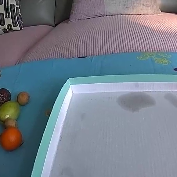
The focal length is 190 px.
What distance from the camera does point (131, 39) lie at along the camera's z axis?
535 mm

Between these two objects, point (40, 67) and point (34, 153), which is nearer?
point (34, 153)

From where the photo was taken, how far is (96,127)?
26.0 centimetres

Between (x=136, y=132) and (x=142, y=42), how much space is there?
35.5cm

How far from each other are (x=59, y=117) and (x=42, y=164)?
0.09 metres

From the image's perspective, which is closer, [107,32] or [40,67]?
[40,67]

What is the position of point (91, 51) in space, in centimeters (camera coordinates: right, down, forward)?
(0.6, -10.7, 53.2)

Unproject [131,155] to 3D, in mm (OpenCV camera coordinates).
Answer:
(51, 81, 211)

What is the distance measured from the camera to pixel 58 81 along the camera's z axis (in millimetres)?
391

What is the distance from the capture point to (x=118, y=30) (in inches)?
23.01

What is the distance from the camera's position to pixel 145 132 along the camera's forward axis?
0.778 feet

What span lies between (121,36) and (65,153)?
1.379ft

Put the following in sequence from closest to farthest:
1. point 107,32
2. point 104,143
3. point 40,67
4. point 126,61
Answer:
point 104,143
point 126,61
point 40,67
point 107,32

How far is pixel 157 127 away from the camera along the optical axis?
0.24 m

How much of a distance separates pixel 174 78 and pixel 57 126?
206mm

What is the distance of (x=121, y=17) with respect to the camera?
0.72m

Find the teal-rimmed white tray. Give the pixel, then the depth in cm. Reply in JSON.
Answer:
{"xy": [49, 138], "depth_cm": 23.3}

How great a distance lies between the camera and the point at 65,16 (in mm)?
1009
